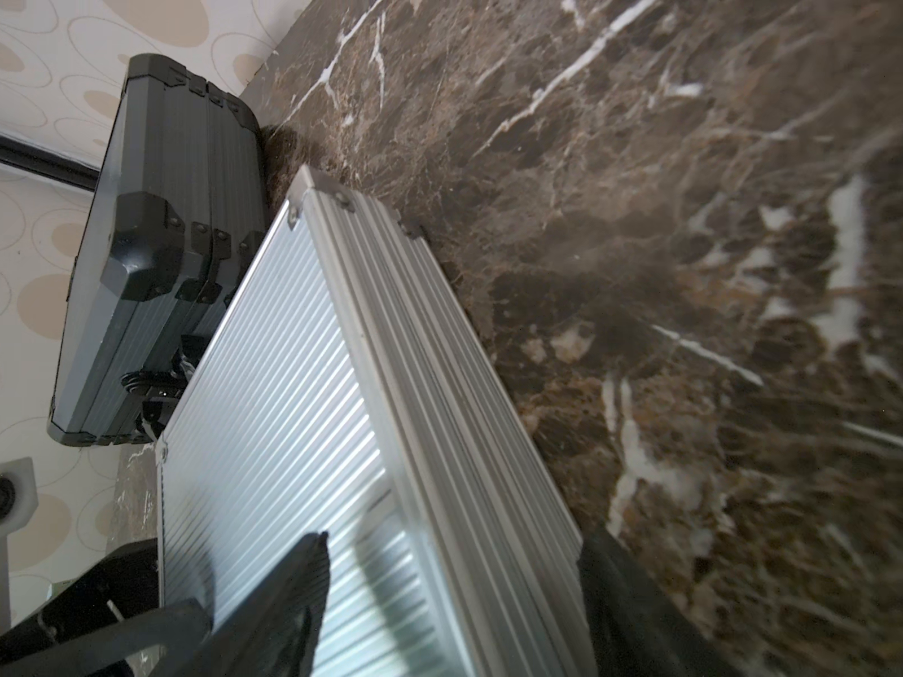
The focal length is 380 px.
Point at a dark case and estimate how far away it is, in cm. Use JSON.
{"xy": [178, 219], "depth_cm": 25.7}
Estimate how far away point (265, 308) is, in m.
0.17
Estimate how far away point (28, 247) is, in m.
0.63
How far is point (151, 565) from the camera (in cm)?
23.3
